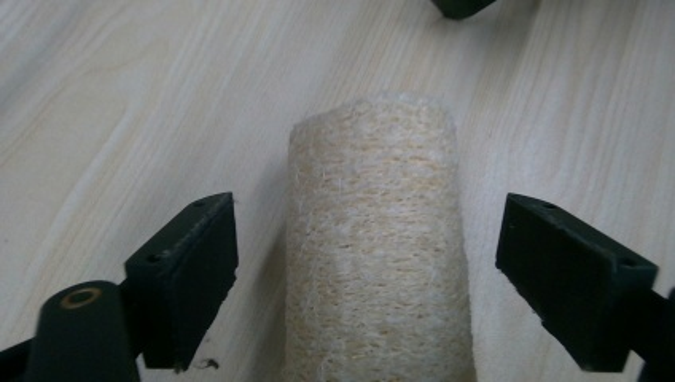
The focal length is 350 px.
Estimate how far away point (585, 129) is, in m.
0.14
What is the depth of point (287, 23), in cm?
14.7
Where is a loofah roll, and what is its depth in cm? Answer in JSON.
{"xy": [378, 319], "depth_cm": 7.1}
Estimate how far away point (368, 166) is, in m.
0.08
